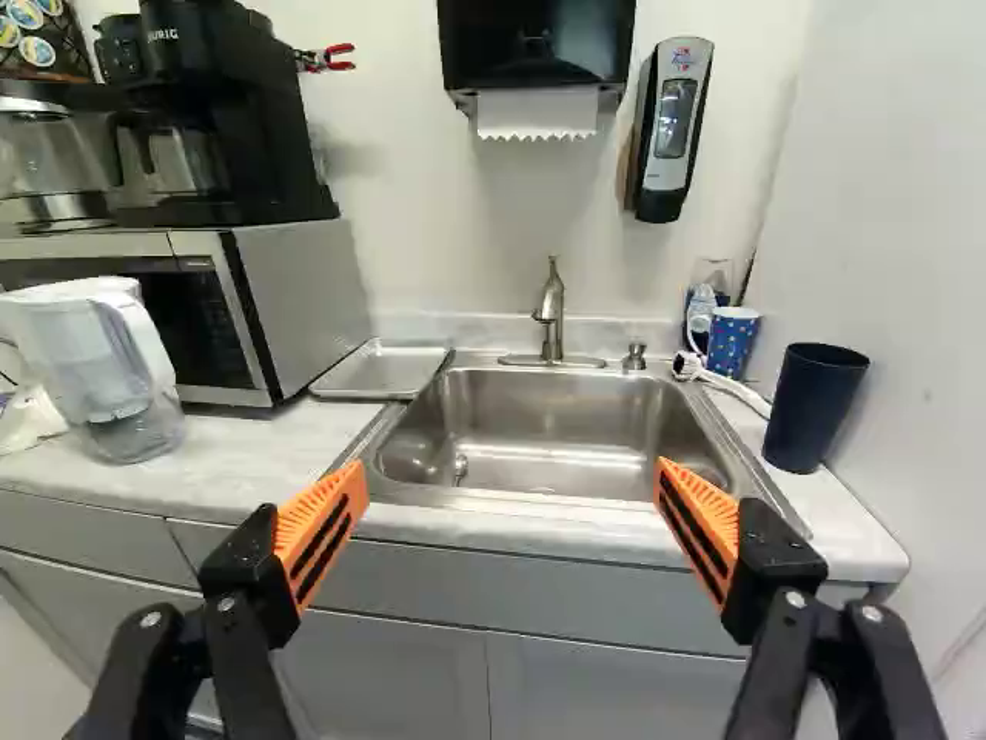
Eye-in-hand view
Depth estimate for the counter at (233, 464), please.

21.7 inches

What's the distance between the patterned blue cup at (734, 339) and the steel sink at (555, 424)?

16.2 inches

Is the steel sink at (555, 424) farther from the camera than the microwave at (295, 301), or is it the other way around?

the steel sink

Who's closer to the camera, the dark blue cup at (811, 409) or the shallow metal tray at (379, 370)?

the dark blue cup

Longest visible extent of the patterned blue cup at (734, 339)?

5.5 inches

